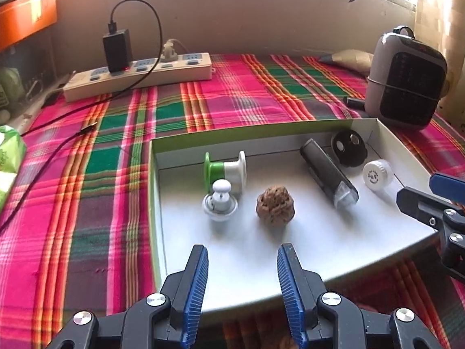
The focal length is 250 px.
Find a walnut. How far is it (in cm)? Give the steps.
Pixel: (274, 207)
Opposite edges: (275, 185), (275, 223)
Size in the image = 223 - 185 = 38 px
Actual size ≈ 2.6 cm
Distance from the camera = focal length × actual size / size in the image = 250 × 2.6 / 38 = 17.1 cm
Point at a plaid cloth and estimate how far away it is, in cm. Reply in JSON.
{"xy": [73, 251], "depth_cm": 15.9}
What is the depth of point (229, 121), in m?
0.279
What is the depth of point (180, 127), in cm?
26.8
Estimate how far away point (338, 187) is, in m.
0.184
